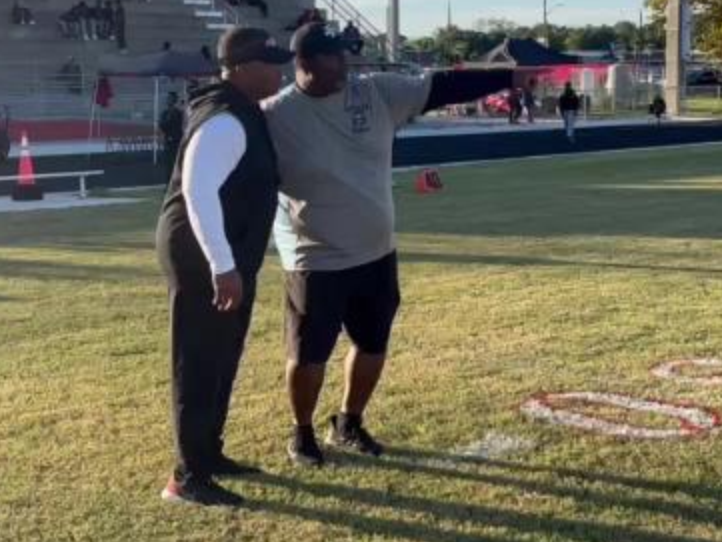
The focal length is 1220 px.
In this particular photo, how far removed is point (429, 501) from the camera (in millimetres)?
4563

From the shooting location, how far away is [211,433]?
15.7 ft

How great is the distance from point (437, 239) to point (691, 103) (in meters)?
43.3

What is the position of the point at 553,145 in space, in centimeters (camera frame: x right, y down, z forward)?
(453, -297, 2863)

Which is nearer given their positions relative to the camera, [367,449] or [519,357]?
[367,449]

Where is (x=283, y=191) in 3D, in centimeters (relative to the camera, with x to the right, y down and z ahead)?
(-31, -32, 485)

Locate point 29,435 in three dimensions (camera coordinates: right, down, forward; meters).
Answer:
(-1.48, 0.73, 5.58)

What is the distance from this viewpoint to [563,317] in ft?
25.2

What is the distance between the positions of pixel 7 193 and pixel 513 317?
1256 cm

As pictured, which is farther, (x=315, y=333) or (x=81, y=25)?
(x=81, y=25)

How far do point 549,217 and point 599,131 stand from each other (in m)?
21.8

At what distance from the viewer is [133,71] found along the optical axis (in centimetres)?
2507

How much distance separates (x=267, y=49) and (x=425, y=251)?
650cm

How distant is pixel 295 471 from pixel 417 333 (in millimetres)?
2579

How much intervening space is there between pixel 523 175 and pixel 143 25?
885 inches

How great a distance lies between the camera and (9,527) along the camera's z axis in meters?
4.46

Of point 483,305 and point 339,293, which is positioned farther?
point 483,305

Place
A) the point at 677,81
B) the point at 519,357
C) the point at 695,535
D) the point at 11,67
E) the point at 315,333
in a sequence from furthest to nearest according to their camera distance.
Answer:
the point at 677,81 → the point at 11,67 → the point at 519,357 → the point at 315,333 → the point at 695,535

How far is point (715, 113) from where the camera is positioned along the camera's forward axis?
145ft

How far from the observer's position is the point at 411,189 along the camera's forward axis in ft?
58.3

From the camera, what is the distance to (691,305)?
25.8 feet

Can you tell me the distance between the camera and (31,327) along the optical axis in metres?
8.07

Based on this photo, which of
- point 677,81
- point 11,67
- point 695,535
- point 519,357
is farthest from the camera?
point 677,81
